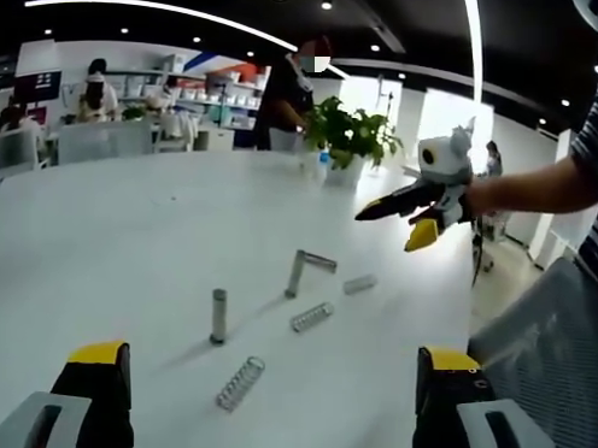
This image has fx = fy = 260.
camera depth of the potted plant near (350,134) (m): 0.88
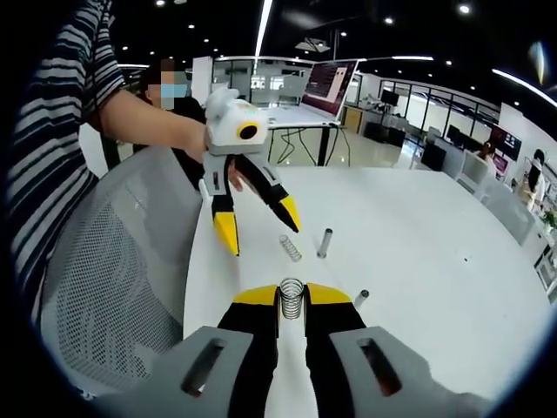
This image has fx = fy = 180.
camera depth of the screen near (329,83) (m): 0.57
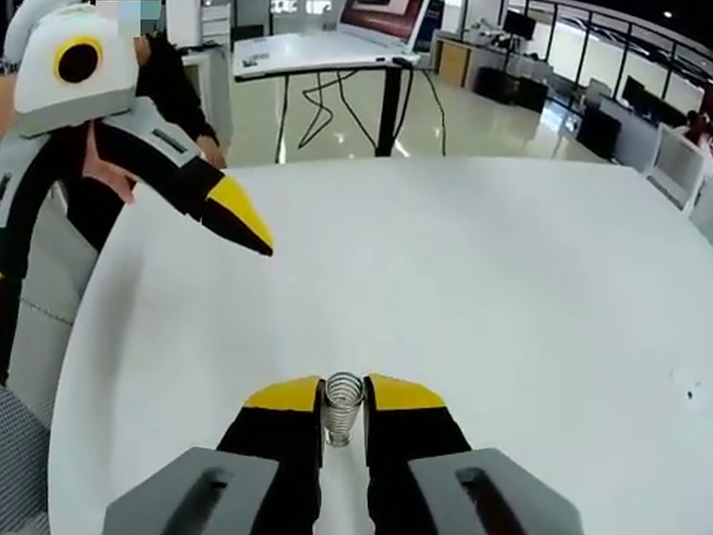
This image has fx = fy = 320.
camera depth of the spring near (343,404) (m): 0.12
